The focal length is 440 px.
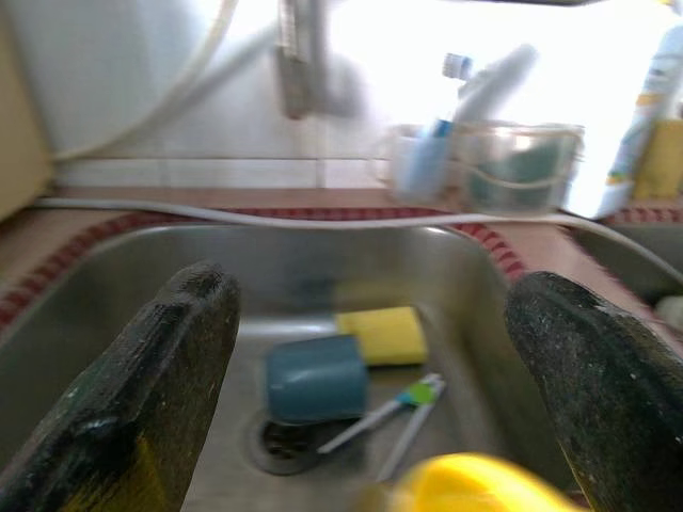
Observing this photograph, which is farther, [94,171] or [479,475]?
[94,171]

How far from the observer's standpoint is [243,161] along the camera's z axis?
50.8cm

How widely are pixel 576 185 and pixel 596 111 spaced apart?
0.07m

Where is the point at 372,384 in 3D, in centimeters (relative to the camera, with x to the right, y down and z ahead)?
(3.0, 13.7, 45.6)

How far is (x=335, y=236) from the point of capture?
1.514 ft

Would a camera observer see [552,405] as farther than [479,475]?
No

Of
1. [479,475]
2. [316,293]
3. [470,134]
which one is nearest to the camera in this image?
[479,475]

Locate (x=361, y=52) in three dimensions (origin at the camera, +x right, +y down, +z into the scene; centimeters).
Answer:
(1.7, -21.7, 45.9)

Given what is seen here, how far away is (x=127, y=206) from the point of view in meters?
0.45

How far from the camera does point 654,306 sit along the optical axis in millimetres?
521

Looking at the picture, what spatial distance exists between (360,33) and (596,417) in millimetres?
461

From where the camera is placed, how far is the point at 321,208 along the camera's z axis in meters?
0.48

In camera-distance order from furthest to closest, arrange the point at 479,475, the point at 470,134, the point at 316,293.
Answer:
1. the point at 316,293
2. the point at 470,134
3. the point at 479,475

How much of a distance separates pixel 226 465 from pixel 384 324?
0.21m

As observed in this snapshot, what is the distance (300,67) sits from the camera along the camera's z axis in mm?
434

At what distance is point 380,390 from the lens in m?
0.45

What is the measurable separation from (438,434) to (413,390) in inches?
1.98

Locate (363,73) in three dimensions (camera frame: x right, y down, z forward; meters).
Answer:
(0.020, -0.200, 0.469)

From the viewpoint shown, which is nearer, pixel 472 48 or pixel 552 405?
pixel 552 405

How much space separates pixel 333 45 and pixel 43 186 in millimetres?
345

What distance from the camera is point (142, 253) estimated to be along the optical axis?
440 millimetres

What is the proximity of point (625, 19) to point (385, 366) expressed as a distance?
1.343 feet

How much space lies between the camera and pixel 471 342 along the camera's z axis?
17.36 inches
